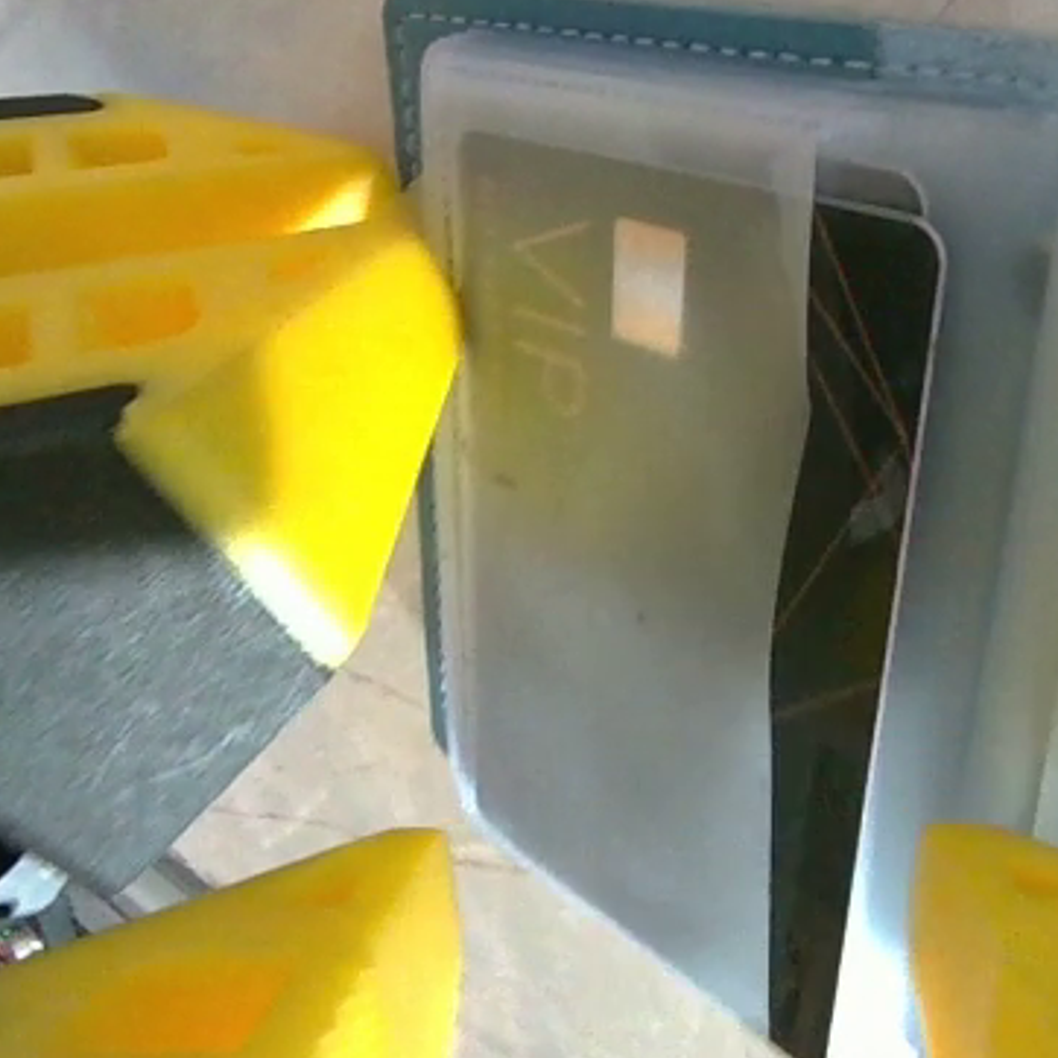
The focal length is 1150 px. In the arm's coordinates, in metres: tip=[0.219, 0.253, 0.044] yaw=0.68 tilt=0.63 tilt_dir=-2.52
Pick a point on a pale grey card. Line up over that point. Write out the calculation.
Pale grey card: at (618, 539)
Spot straight below the gripper: (817, 743)
Offset right in the image ≈ -0.025 m
Offset up in the image ≈ 0.014 m
Image right, in the arm's axes = (cos(yaw), sin(yaw)) = (cos(0.68), sin(0.68)) = (0.778, 0.629)
Image up, in the arm's axes = (-sin(yaw), cos(yaw)) = (-0.629, 0.778)
Move = offset right · image right + offset up · image up = -0.025 · (0.778, 0.629) + 0.014 · (-0.629, 0.778) = (-0.028, -0.005) m
Goal = tip + move = (0.219, 0.253) + (-0.028, -0.005) = (0.191, 0.248) m
Distance to move = √((-0.028)² + (-0.005)²) = 0.028 m
Lined up before the move (within 0.02 m)? 0.028 ≥ 0.02, so no
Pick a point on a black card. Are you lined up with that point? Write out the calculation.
Black card: at (857, 626)
Spot straight below the gripper: (817, 743)
Offset right in the image ≈ 0.003 m
Offset up in the image ≈ 0.013 m
Image right, in the arm's axes = (cos(yaw), sin(yaw)) = (cos(0.68), sin(0.68)) = (0.778, 0.629)
Image up, in the arm's axes = (-sin(yaw), cos(yaw)) = (-0.629, 0.778)
Move = offset right · image right + offset up · image up = 0.003 · (0.778, 0.629) + 0.013 · (-0.629, 0.778) = (-0.006, 0.012) m
Goal = tip + move = (0.219, 0.253) + (-0.006, 0.012) = (0.213, 0.265) m
Distance to move = √((-0.006)² + 0.012²) = 0.013 m
Lined up (within 0.02 m)? 0.013 < 0.02, so yes
